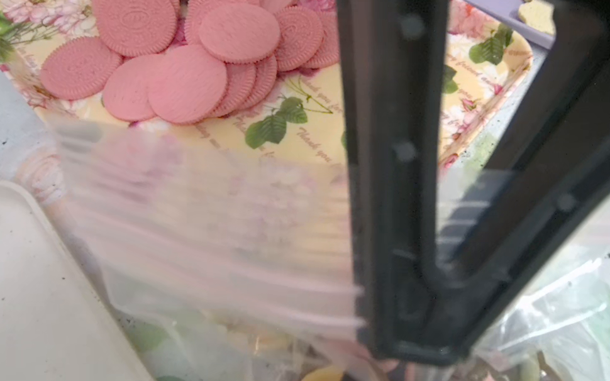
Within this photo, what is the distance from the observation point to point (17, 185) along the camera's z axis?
239 mm

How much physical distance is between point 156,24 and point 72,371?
17.4 centimetres

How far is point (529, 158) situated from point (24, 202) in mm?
242

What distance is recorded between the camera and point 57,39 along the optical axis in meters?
0.293

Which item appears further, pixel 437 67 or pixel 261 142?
pixel 261 142

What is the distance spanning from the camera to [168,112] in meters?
0.240

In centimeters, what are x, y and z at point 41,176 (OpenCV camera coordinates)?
(-12.8, -0.9, 24.8)

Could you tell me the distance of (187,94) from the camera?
0.240m

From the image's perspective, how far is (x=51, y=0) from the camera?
0.313 m

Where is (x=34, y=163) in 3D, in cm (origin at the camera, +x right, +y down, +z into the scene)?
(-13.5, -1.5, 25.3)

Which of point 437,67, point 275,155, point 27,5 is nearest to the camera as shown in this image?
point 437,67

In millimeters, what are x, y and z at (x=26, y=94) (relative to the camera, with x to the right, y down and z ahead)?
(-141, -49, 254)

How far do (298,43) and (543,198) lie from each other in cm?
21.2

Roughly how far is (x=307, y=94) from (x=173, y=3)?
0.340 feet

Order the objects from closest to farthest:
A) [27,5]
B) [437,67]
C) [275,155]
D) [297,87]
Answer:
[437,67]
[275,155]
[297,87]
[27,5]

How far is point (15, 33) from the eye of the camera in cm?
30.1

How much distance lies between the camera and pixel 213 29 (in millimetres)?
248

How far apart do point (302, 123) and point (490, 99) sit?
10.7cm

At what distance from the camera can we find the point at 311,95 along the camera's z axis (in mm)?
242

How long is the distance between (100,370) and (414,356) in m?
0.168

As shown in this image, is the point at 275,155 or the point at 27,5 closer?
the point at 275,155

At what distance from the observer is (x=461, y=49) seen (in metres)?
0.241

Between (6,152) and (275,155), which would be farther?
(6,152)
